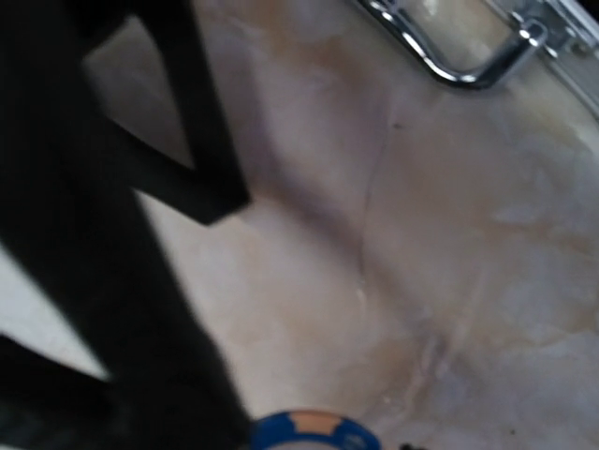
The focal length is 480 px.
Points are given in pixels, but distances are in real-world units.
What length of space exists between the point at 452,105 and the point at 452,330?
7.7cm

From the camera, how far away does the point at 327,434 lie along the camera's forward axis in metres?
0.09

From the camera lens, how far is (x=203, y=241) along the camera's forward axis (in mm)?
154

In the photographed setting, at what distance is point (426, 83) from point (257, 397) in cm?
12.0

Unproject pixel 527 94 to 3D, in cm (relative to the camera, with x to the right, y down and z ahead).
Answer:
(8.4, -4.7, 15.8)

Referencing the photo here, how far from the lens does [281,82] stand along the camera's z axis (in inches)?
6.16

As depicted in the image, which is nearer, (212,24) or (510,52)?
(510,52)

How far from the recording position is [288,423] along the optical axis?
0.09m

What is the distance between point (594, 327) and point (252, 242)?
0.418ft

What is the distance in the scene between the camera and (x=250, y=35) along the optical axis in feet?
0.52

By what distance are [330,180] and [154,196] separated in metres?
0.06

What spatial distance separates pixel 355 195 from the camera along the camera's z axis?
156 millimetres

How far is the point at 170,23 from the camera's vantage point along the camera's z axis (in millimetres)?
122

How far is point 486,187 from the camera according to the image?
15.7 centimetres

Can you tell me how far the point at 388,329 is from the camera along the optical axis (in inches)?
6.06

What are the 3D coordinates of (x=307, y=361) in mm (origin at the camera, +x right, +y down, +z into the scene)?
(4, 44, 153)

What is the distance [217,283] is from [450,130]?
0.307 feet

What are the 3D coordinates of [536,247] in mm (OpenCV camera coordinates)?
(85, 8, 156)

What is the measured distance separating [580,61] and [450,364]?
0.11 meters
